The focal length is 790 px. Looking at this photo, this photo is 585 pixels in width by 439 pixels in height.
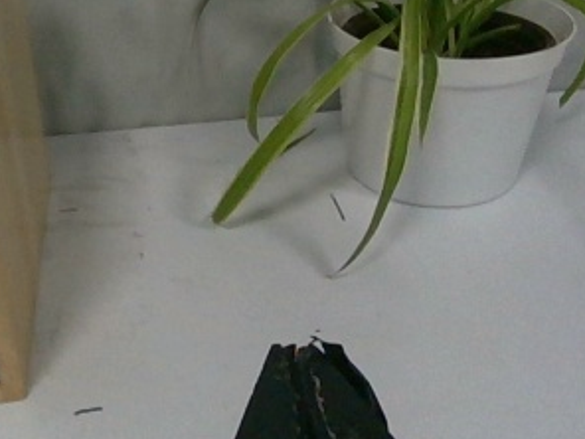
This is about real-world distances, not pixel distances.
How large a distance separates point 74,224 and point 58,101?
142 mm

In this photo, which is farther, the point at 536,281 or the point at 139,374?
the point at 536,281

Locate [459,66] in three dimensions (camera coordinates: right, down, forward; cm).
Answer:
(11.6, -10.8, 56.6)

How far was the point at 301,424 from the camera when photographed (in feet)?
0.278

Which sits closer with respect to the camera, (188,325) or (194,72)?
(188,325)

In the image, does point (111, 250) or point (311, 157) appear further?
point (311, 157)

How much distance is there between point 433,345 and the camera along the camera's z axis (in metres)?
0.509

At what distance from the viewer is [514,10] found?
2.140ft

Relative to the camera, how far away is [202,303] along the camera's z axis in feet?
1.747

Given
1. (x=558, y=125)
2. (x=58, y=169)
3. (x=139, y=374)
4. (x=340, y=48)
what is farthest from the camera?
(x=558, y=125)

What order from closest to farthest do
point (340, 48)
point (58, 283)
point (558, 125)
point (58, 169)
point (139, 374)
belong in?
point (139, 374)
point (58, 283)
point (340, 48)
point (58, 169)
point (558, 125)

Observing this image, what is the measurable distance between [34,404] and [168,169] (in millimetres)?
282

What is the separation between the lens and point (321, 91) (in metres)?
0.548

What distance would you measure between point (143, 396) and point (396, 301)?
0.184 metres

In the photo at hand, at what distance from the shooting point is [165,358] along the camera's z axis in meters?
0.486

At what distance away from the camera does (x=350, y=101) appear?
0.648 metres

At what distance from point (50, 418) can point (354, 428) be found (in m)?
0.393

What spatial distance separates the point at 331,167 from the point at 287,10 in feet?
0.471

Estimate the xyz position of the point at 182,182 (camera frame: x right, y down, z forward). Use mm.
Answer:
(-94, -31, 663)

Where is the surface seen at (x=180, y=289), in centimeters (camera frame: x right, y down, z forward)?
(-7.8, 4.8, 54.4)

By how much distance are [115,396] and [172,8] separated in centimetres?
35.2

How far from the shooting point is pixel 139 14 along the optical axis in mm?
659

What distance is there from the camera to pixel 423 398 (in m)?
0.470
